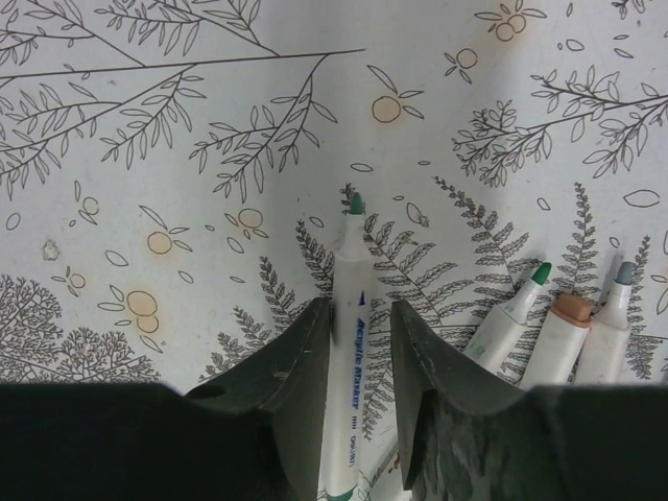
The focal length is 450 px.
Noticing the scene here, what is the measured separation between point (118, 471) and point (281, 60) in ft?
0.426

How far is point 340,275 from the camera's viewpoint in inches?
5.80

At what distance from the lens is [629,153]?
0.130 m

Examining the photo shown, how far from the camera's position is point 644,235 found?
13.4 centimetres

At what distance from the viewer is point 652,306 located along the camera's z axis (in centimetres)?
13.9

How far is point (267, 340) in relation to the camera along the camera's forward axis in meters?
0.161

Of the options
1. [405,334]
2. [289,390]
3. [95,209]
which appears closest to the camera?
[289,390]

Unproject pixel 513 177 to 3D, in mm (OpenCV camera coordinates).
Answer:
(56, -22, 136)

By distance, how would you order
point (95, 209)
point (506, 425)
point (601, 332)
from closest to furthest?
point (506, 425) < point (601, 332) < point (95, 209)

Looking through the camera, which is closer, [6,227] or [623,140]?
[623,140]

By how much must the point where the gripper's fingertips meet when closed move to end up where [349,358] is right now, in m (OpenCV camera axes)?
(-0.004, 0.016, 0.003)

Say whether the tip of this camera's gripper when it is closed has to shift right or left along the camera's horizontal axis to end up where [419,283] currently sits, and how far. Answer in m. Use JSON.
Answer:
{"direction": "right", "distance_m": 0.019}

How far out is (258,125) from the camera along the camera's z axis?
5.69 inches

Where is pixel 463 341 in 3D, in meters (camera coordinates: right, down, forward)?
(0.044, 0.031, 0.151)

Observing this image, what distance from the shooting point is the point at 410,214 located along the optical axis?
0.144 meters

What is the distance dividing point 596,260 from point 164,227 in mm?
143

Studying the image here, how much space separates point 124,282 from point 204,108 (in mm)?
68

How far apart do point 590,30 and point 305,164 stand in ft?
0.302

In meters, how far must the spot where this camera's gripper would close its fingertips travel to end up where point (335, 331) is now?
0.011

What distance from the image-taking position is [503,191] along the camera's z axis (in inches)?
5.42

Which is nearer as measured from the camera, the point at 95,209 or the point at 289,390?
the point at 289,390

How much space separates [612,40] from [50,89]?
0.570ft

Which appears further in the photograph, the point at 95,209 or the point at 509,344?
the point at 95,209

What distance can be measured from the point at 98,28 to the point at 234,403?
0.133 meters

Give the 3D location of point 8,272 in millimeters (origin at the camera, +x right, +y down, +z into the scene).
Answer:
(-117, 8, 170)

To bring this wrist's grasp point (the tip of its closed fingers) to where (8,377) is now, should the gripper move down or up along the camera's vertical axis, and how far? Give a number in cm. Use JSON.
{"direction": "down", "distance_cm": 2.9}

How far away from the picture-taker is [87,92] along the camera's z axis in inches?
5.91
